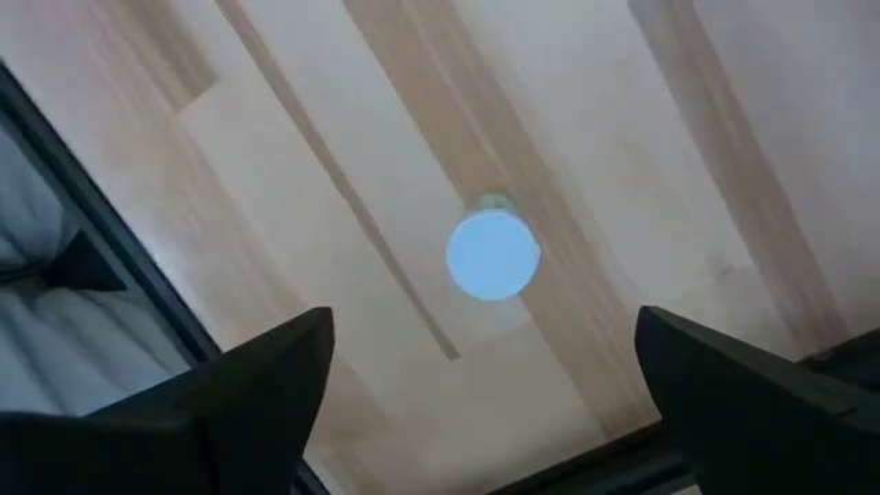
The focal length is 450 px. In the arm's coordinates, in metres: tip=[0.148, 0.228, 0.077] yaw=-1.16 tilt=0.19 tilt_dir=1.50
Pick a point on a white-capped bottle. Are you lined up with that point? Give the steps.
White-capped bottle: pixel (492, 253)
Going straight down, the gripper lands at: (493, 292)
Gap right in the image ≈ -0.001 m
Gap up in the image ≈ 0.011 m
Image right, in the arm's axes = (cos(yaw), sin(yaw)) = (cos(-1.16), sin(-1.16)) = (0.399, -0.917)
Image up, in the arm's axes = (-sin(yaw), cos(yaw)) = (0.917, 0.399)
Move = gap right × image right + gap up × image up = -0.001 × (0.399, -0.917) + 0.011 × (0.917, 0.399) = (0.010, 0.005) m
Goal = tip + move = (0.148, 0.228) + (0.010, 0.005) = (0.158, 0.233) m
Length of the move = √(0.010² + 0.005²) = 0.011 m
Lined up (within 0.02 m)? 0.011 < 0.02, so yes
